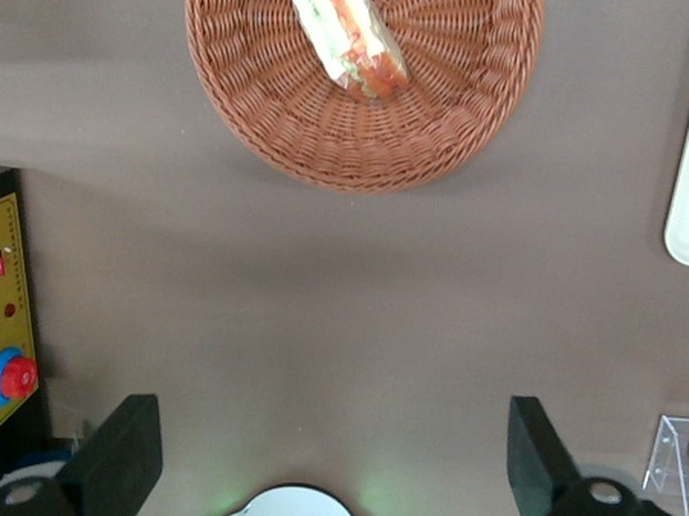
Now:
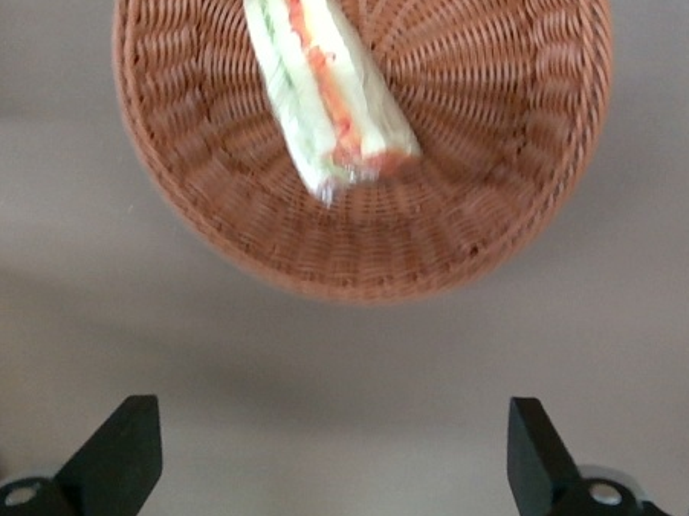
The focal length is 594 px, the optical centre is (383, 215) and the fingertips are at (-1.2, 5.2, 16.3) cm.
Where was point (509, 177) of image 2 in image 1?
[474, 98]
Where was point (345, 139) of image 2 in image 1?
[356, 45]
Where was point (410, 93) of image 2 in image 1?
[400, 34]
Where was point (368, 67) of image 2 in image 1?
[372, 3]
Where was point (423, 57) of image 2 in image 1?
[410, 7]
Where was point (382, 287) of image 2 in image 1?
[379, 180]
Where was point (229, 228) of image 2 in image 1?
[264, 137]
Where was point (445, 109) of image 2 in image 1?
[426, 46]
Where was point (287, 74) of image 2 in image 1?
[315, 7]
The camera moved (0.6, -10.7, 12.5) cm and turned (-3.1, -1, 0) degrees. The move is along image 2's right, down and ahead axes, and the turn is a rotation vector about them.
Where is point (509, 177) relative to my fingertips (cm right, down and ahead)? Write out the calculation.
Match in image 1: (474, 98)
Lens distortion: small
With the camera's turn undone = (474, 98) rotated by (3.1, 1, 0) degrees = (486, 64)
Disparity in y = 64 - 177 = -113 px
Pixels from centre = 64 - 215 = -151 px
Depth = (focal length * move down - pixels from centre * move ahead) / disparity = (594 * (-10.7) - (-151) * 12.5) / (-113) = (-6355.8 - (-1887.5)) / (-113) = -4468.3 / (-113) = 39.5 cm
Right of the camera = (x - centre x) * depth / focal length = (509 - 383) * 39.5 / 594 = 8.4 cm
Down from the camera = (y - centre y) * depth / focal length = (177 - 215) * 39.5 / 594 = -2.5 cm
From the fingertips = (right, down, depth) - fingertips = (8.4, -2.5, 39.5) - (-1.2, 5.2, 16.3) = (9.6, -7.7, 23.2) cm
Between the fingers? no
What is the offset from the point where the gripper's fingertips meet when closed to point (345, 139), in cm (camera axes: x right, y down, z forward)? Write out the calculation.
Match in image 1: (356, 45)
Lens distortion: small
With the camera's turn undone = (356, 45) rotated by (3.1, 1, 0) degrees = (366, 10)
Disparity in y = 10 - 139 = -129 px
Pixels from centre = 10 - 215 = -205 px
Depth = (focal length * move down - pixels from centre * move ahead) / disparity = (594 * (-10.7) - (-205) * 12.5) / (-129) = (-6355.8 - (-2562.5)) / (-129) = -3793.3 / (-129) = 29.4 cm
Right of the camera = (x - centre x) * depth / focal length = (345 - 383) * 29.4 / 594 = -1.9 cm
Down from the camera = (y - centre y) * depth / focal length = (139 - 215) * 29.4 / 594 = -3.8 cm
From the fingertips = (right, down, depth) - fingertips = (-1.9, -3.8, 29.4) - (-1.2, 5.2, 16.3) = (-0.7, -9.0, 13.1) cm
Between the fingers? no
